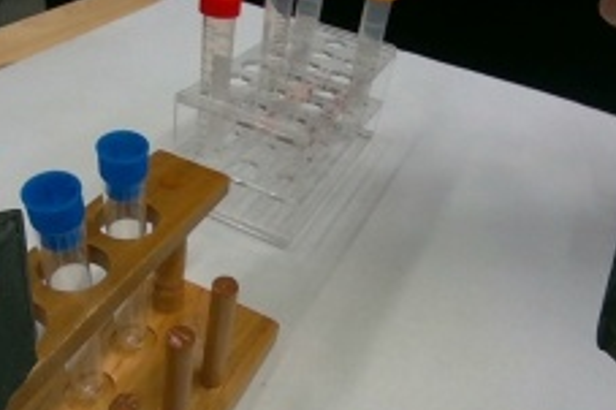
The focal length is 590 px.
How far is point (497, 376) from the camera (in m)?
0.28
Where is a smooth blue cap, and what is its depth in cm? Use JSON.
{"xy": [123, 145], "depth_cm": 18.5}
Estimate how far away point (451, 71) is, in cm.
56.6
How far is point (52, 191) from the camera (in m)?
0.16
